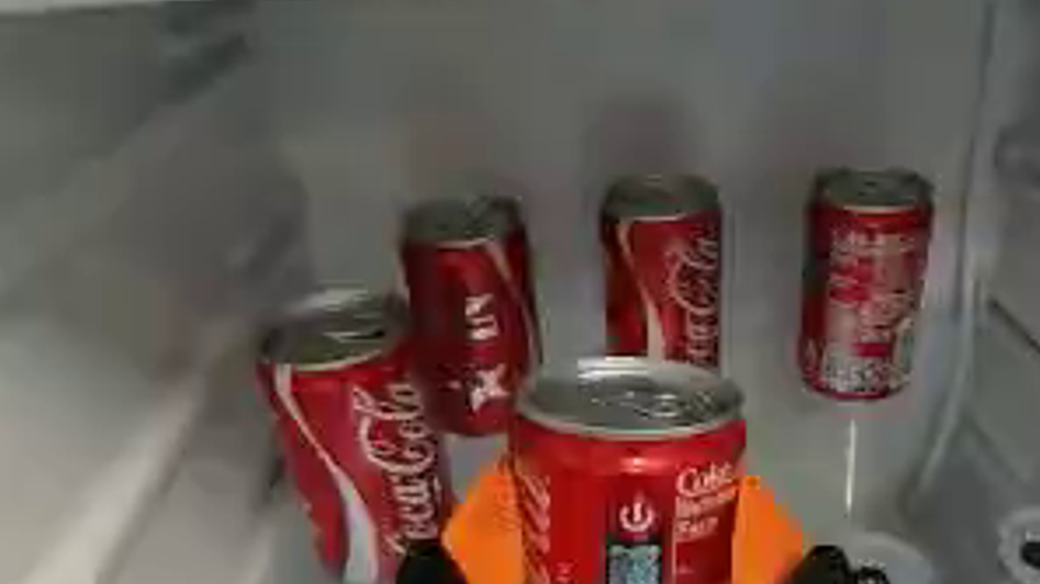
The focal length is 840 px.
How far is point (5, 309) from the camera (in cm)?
21.4
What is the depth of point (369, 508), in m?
0.302
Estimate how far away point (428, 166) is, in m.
0.432
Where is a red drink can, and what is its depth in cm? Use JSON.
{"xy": [866, 222], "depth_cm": 36.6}
